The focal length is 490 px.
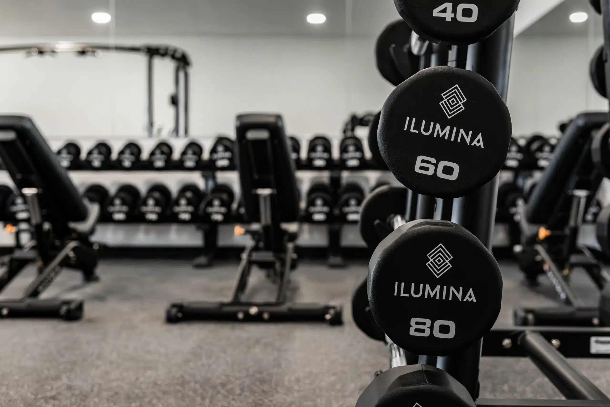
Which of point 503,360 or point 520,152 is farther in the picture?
point 520,152

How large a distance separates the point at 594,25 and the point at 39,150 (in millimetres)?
4266

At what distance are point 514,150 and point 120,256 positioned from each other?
131 inches

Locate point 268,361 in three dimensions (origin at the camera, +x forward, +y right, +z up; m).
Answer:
(1.83, -0.14, -0.59)

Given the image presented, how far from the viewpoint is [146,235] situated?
426 centimetres

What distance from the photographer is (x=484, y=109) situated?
2.46 ft

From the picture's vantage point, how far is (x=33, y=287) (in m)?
2.49

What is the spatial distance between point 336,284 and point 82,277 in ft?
5.55

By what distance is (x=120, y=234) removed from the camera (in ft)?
14.0

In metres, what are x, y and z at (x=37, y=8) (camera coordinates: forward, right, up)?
(4.88, -2.66, 1.94)

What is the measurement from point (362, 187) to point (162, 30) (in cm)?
266

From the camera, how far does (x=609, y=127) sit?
61.3 inches

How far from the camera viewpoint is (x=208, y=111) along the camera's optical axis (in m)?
4.97

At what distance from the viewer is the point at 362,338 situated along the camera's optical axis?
6.88 ft

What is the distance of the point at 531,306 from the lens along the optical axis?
8.75ft

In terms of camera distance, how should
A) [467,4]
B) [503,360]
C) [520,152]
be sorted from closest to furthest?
[467,4] → [503,360] → [520,152]

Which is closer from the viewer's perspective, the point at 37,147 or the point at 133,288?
the point at 37,147

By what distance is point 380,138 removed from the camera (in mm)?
771

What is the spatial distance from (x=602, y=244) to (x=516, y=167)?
95.6 inches

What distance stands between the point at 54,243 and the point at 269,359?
169cm

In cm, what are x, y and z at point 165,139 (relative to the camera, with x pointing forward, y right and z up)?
(434, -123, 56)

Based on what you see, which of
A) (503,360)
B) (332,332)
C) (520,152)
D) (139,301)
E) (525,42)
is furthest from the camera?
(525,42)

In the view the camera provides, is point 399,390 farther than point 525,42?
No
